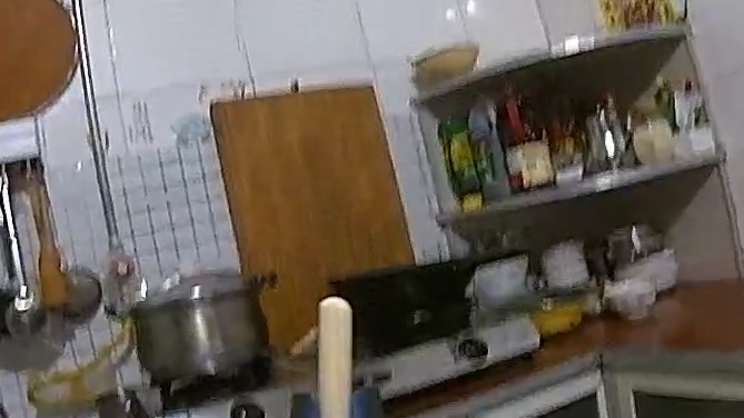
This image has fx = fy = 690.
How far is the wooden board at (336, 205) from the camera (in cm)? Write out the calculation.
True size ≈ 42.0 cm
Edges: (234, 229), (398, 192)
Apparent size = √((398 − 234)² + (229 − 192)²) = 168 px
Distance from the camera = focal length × true size / apparent size = 690 × 42.0 / 168 = 172.5 cm
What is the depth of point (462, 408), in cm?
108.2
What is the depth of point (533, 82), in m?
1.623
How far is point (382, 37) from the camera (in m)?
1.776
